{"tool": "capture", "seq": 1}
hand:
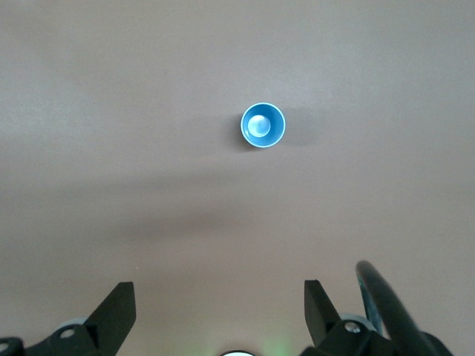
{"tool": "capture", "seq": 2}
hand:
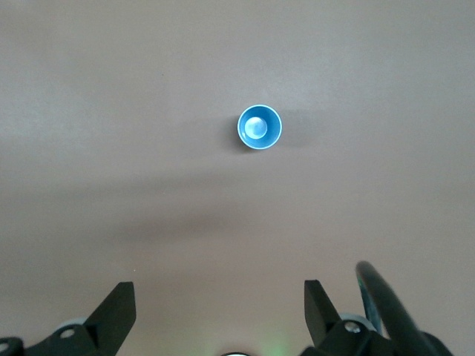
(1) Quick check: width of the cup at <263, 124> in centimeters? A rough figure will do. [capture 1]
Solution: approx. 9 cm
